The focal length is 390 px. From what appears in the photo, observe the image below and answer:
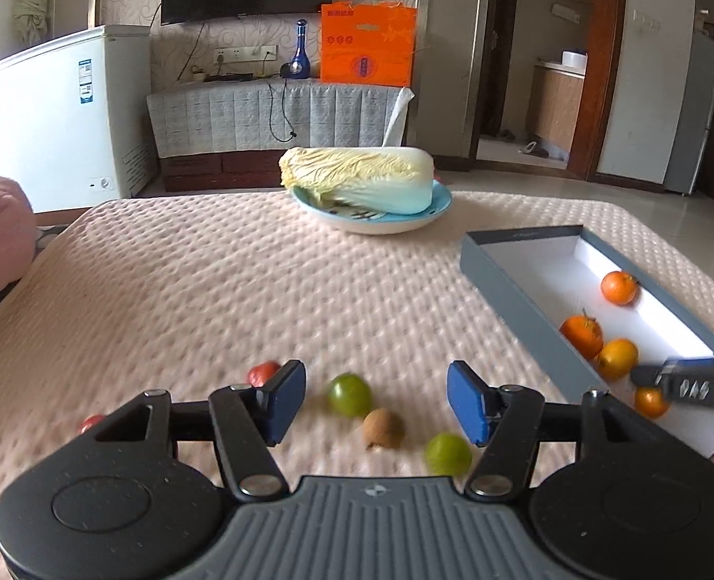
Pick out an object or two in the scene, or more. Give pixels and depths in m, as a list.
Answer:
- counter (180,285): 0.355 m
- green fruit (350,395): 0.235 m

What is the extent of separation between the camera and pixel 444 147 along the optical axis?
7.128ft

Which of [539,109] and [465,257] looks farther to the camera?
[539,109]

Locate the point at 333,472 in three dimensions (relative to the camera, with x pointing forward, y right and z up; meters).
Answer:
(0.211, -0.015, -0.107)

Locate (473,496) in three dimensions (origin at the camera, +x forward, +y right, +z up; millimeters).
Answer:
(56, 19, -34)

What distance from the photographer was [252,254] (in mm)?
408

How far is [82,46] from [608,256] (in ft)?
6.171

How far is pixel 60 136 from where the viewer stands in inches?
50.52

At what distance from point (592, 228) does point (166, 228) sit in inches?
23.91

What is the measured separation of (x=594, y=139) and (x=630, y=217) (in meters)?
2.222

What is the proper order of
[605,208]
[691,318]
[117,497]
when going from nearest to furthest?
1. [117,497]
2. [691,318]
3. [605,208]

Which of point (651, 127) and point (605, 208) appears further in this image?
point (651, 127)

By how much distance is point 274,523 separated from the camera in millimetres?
50

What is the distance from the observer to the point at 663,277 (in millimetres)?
407

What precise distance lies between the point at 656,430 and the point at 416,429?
188mm

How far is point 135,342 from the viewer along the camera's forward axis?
287mm

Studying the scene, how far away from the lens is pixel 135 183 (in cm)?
165.6

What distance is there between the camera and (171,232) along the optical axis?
44.3cm
